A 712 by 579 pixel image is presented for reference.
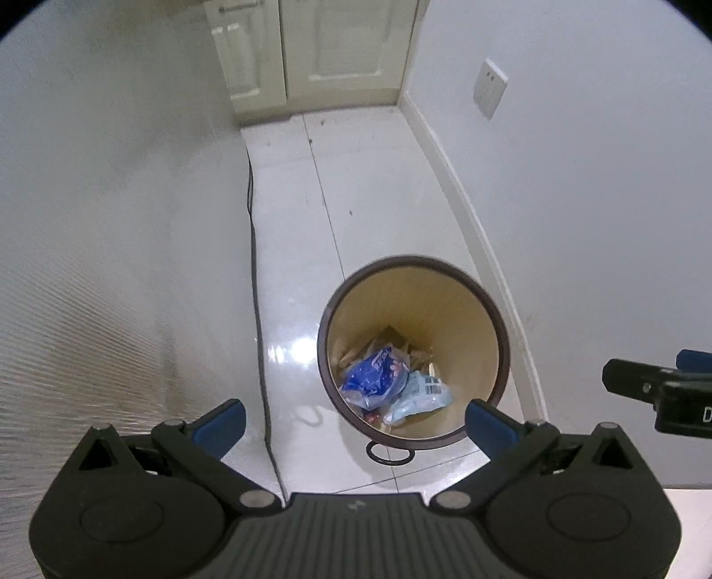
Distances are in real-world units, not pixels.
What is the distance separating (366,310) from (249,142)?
66.7cm

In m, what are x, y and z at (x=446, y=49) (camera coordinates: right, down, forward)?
(0.215, -0.653, 0.563)

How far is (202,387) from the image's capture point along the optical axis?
0.316 meters

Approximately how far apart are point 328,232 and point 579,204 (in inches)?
20.93

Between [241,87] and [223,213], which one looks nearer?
[223,213]

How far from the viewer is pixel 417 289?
1.643 feet

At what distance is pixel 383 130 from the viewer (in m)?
0.862

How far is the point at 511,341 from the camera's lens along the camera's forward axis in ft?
2.169

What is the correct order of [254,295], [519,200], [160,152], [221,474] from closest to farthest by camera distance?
1. [221,474]
2. [160,152]
3. [519,200]
4. [254,295]

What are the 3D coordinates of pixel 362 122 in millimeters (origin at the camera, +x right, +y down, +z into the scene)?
(23, -608, 869)

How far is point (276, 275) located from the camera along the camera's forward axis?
27.68 inches

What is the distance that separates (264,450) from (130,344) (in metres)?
0.380

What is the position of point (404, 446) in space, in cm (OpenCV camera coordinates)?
(5.9, 14.4, 37.7)

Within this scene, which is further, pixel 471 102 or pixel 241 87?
pixel 241 87

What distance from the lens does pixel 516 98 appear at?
43.9 cm

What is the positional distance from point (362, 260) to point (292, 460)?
44.5 centimetres

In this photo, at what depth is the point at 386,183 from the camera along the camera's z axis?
0.799m

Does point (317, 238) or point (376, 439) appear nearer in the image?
point (376, 439)

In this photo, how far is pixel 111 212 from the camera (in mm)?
181

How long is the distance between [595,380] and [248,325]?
23.97 inches

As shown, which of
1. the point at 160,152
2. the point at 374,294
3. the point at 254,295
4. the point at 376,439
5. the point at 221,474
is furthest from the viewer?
the point at 254,295

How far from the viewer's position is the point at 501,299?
67.3 centimetres

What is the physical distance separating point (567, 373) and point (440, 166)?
596 millimetres
